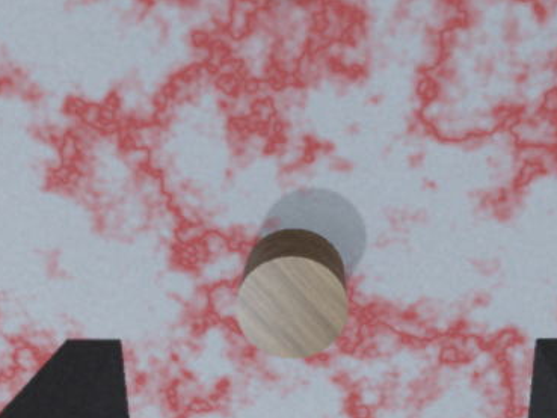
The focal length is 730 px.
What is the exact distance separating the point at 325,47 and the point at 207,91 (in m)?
0.039

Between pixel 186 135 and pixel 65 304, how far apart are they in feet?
0.245

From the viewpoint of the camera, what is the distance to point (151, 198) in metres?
0.243

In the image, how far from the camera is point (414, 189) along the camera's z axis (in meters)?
0.237

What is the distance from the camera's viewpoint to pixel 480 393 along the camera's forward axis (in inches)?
10.20

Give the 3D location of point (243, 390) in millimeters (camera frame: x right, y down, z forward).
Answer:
(-12, 65, 263)

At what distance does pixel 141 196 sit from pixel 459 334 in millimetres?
119

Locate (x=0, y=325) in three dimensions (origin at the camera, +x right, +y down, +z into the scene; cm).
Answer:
(-9.7, 4.1, 26.0)

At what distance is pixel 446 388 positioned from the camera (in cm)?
25.9

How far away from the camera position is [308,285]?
0.727ft

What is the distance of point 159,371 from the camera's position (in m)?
0.262

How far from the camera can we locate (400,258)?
24.5 cm

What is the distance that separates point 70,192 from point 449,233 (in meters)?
0.126

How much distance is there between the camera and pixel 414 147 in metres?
0.233
